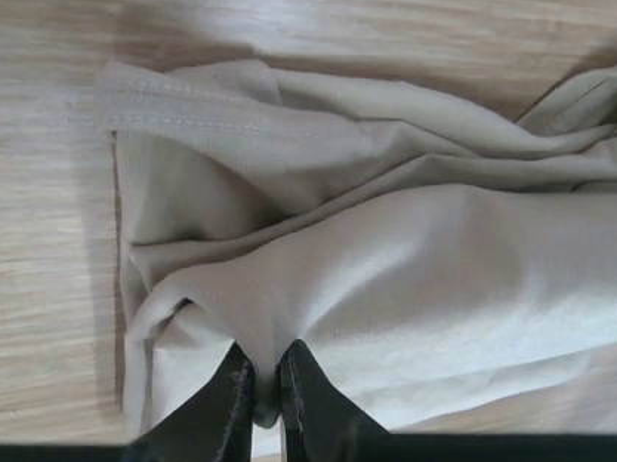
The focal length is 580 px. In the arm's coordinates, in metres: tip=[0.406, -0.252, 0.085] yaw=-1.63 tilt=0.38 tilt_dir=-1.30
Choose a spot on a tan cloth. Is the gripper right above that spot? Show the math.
Tan cloth: pixel (449, 249)
Going straight down, the gripper lands at: (205, 206)
Error right in the image ≈ 0.067 m
Error up in the image ≈ -0.005 m
Image right, in the arm's axes = (cos(yaw), sin(yaw)) = (cos(-1.63), sin(-1.63)) = (-0.059, -0.998)
Image up, in the arm's axes = (-sin(yaw), cos(yaw)) = (0.998, -0.059)
Move = error right × image right + error up × image up = 0.067 × (-0.059, -0.998) + (-0.005) × (0.998, -0.059) = (-0.009, -0.067) m
New position = tip + move = (0.406, -0.252) + (-0.009, -0.067) = (0.397, -0.319) m
Length of the move = √((-0.009)² + (-0.067)²) = 0.068 m
Lined up (within 0.02 m)? 0.068 ≥ 0.02, so no
